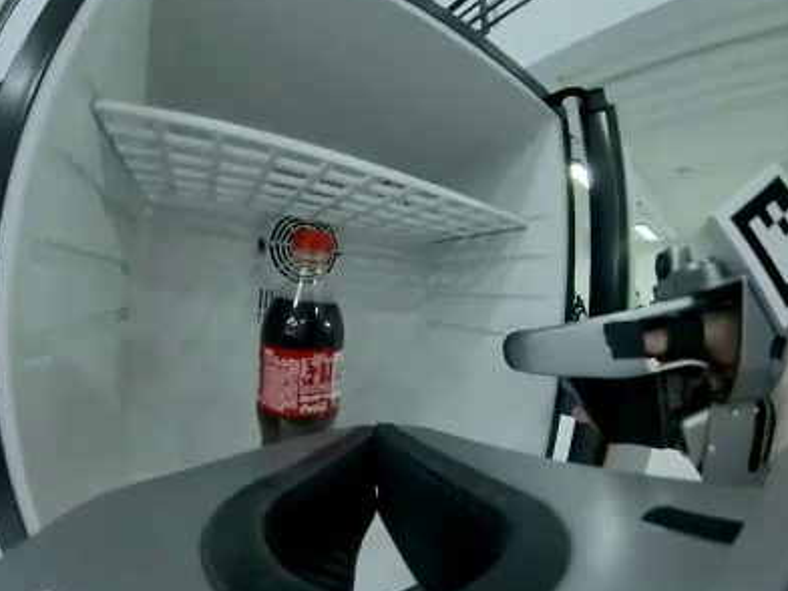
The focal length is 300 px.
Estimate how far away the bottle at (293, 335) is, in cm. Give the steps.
Physical size ~ 5.6 cm
Edge pixels: (262, 334), (342, 338)
Apparent size = sqrt((342 - 262)**2 + (338 - 334)**2) = 80 px
Distance = focal length * physical size / apparent size = 300 * 5.6 / 80 = 21.0 cm
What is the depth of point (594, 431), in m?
0.23
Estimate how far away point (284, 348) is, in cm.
19.4
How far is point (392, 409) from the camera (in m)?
0.40
